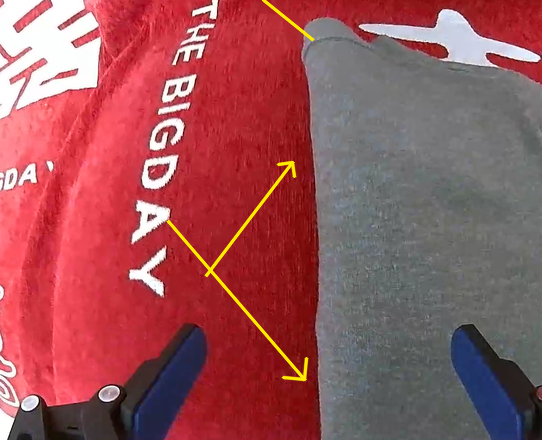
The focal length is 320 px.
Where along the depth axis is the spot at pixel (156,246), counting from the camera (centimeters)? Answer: 25.4 cm
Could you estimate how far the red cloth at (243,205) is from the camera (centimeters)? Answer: 24.3 cm
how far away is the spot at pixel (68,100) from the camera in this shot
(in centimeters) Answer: 37.5 cm
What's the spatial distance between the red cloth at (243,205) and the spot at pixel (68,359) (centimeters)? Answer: 25.0 cm
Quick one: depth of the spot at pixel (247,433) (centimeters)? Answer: 20.6 cm
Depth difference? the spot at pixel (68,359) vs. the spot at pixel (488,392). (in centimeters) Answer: 19.6 cm
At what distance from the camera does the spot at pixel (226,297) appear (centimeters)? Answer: 22.8 cm
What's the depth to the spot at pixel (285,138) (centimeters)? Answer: 25.0 cm
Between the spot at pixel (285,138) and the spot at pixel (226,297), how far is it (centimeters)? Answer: 13.2 cm
